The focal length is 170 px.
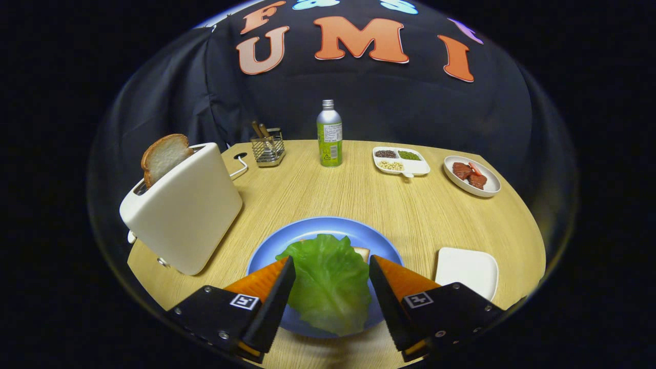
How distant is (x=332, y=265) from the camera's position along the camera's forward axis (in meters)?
0.147

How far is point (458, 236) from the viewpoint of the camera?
24.2cm

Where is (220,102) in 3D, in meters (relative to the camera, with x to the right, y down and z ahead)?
(-0.613, -0.555, 0.634)

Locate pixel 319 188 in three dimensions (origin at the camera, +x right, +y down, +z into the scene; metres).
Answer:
(-0.031, -0.008, 0.384)

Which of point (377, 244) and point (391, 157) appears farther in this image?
point (391, 157)

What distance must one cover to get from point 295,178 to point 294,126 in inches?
16.99

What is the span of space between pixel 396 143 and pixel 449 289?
2.111 feet

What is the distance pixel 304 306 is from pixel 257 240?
0.179 m

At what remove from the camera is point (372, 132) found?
2.151 feet

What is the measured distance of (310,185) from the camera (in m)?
0.395

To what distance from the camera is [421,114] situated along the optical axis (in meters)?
0.546

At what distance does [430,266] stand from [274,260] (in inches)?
9.32

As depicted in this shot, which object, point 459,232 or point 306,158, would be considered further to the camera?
point 306,158

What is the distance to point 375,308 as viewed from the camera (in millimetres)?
147

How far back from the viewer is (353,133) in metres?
0.679

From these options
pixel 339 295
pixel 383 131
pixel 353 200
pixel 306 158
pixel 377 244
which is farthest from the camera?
pixel 383 131

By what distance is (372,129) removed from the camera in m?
0.647

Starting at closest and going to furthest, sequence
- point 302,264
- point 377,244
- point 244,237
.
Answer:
point 302,264 → point 377,244 → point 244,237

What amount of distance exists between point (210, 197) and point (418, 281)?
292 millimetres

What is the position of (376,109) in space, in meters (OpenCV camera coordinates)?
(0.176, -0.377, 0.583)

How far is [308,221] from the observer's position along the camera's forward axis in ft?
0.831

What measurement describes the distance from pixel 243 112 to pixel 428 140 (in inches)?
36.71

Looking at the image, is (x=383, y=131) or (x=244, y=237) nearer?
(x=244, y=237)
